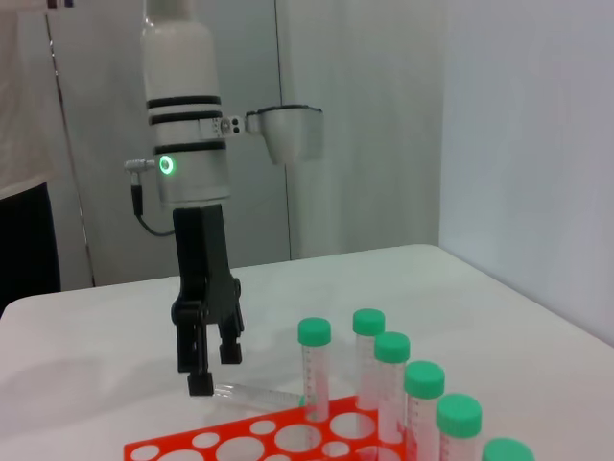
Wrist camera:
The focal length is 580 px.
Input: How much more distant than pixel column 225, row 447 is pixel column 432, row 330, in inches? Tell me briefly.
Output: My estimate is 10.9 inches.
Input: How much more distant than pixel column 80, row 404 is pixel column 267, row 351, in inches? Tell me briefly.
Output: My estimate is 3.5 inches.
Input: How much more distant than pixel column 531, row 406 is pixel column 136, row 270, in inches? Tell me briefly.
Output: My estimate is 61.1 inches.
